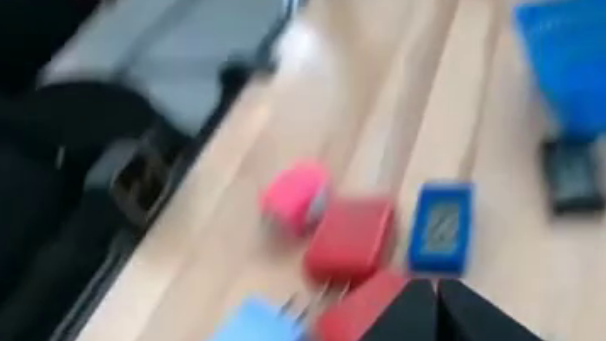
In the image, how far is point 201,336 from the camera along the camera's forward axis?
0.345 m

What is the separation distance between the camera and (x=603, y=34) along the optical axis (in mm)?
406

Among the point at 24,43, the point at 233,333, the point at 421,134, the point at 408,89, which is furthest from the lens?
the point at 24,43

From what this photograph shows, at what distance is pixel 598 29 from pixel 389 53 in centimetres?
18.6

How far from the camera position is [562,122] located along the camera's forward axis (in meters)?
0.365

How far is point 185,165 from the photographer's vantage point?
476 mm

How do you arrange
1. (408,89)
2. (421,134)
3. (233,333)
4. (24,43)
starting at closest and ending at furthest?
(233,333) < (421,134) < (408,89) < (24,43)

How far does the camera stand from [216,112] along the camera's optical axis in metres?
0.527

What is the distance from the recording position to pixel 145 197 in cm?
42.6

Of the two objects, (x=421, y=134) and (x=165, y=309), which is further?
(x=421, y=134)

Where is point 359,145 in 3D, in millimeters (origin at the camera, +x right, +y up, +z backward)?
(45, 20, -434)

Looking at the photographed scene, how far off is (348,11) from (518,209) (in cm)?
34.0

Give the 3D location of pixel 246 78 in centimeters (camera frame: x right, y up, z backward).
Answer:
(-5.2, 8.9, -55.7)

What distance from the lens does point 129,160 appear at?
0.416 m

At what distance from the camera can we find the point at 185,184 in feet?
1.513

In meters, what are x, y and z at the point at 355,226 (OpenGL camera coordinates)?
(0.033, -0.034, -0.333)

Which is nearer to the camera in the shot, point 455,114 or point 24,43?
point 455,114

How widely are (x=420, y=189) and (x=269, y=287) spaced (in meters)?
0.123

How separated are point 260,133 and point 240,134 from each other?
0.063 ft

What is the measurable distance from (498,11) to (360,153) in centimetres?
22.4

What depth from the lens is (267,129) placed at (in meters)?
0.483

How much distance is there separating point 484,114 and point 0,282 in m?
0.494

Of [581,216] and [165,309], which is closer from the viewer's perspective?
[581,216]
